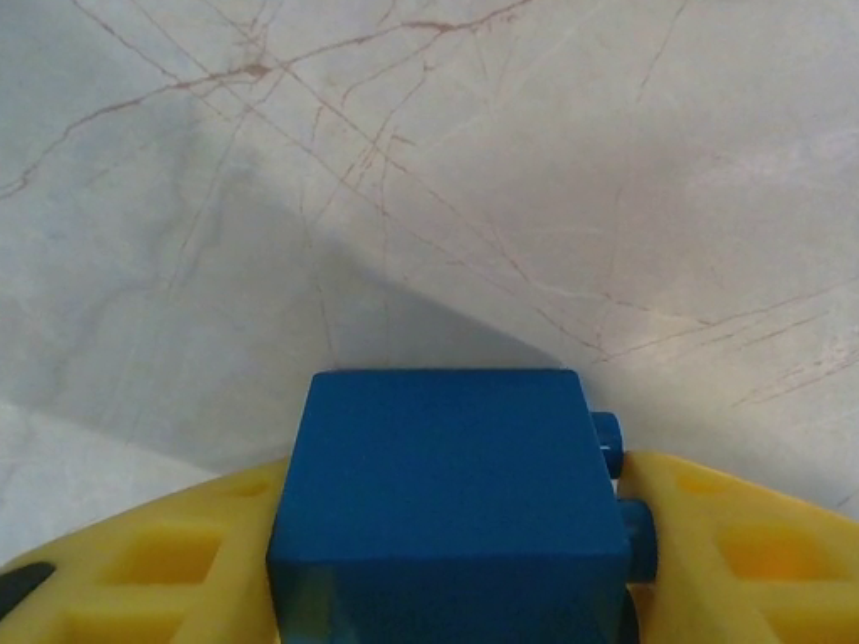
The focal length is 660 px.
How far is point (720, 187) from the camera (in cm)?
8.5
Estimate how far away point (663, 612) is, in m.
0.07
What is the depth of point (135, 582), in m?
0.07
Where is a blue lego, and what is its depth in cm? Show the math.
Pixel: (447, 517)
Endpoints: (279, 506), (619, 506)
Apparent size = 619 - 279 = 340 px
Physical size ≈ 3.8 cm
Depth = focal length × physical size / apparent size = 660 × 3.8 / 340 = 7.4 cm
